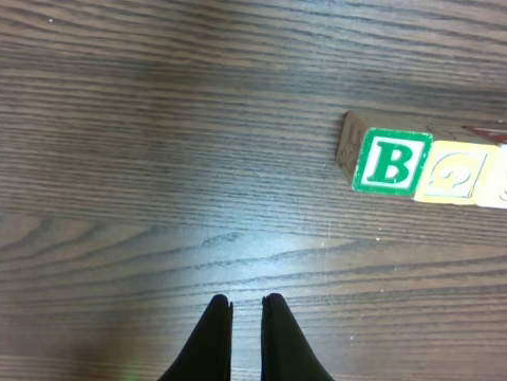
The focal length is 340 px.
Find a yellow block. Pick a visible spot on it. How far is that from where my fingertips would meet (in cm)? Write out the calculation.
Where the fingertips would meet: at (238, 312), depth ~ 9.5 cm
Yellow block: at (459, 162), depth ~ 15.0 cm
Ahead = object depth - fingertip depth = 15.0 - 9.5 = 5.5 cm
Right of the fingertips ~ 9.7 cm
Down from the fingertips ~ -4.6 cm
Distance = sqrt(ahead**2 + right**2 + down**2) = sqrt(5.5**2 + 9.7**2 + (-4.6)**2) = 12.1 cm
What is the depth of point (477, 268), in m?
0.21
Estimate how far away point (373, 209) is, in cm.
19.4
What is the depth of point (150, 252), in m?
0.21
